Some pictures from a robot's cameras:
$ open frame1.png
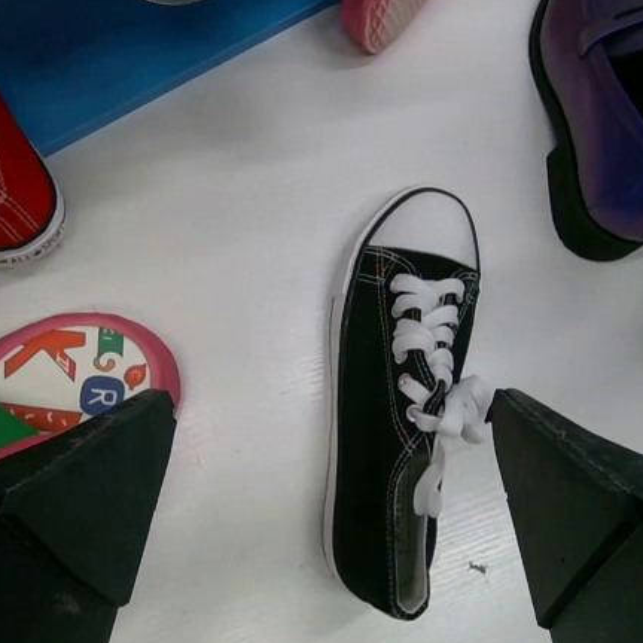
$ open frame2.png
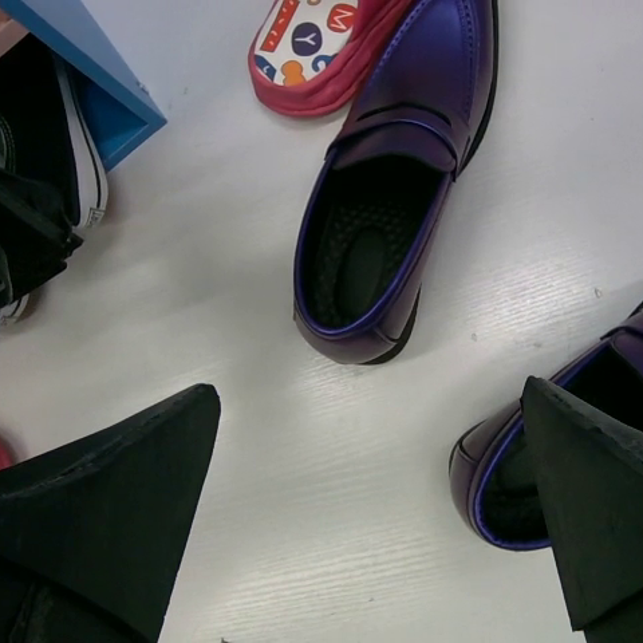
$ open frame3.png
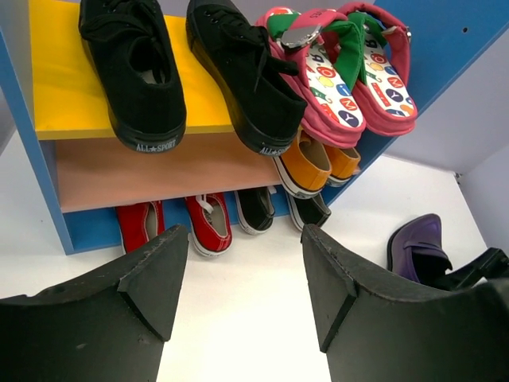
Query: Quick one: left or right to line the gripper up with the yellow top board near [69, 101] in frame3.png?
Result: Left
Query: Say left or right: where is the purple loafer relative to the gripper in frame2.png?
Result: Right
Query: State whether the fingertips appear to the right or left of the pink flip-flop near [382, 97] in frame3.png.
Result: Left
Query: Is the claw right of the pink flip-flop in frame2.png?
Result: Yes
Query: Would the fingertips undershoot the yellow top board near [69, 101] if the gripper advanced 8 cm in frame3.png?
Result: Yes
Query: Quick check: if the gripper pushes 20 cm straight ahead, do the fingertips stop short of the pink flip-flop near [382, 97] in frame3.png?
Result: Yes
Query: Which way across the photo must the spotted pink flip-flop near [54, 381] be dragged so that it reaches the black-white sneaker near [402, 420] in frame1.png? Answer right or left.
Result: Right
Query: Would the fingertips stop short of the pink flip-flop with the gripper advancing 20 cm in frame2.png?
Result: Yes
